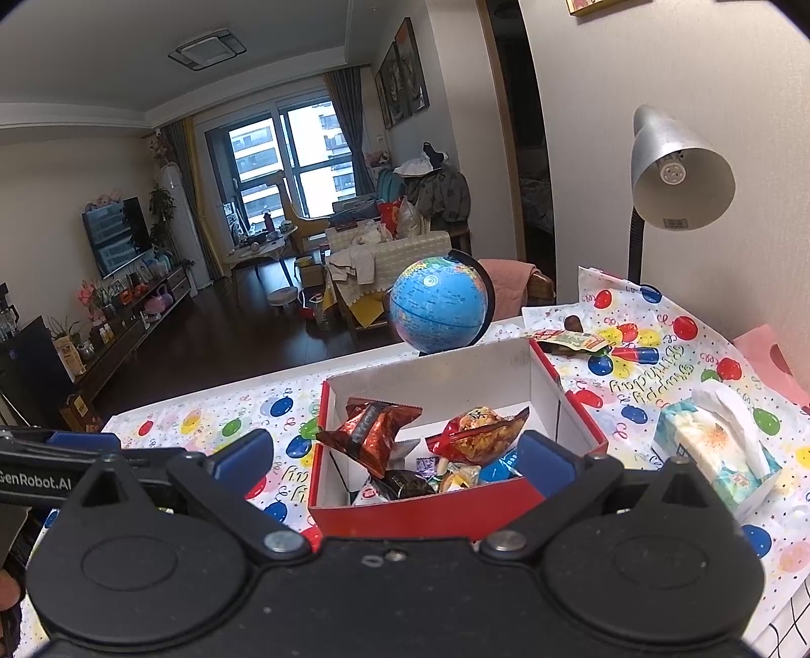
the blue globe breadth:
13.7cm
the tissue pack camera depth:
31.4cm
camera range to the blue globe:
47.5cm
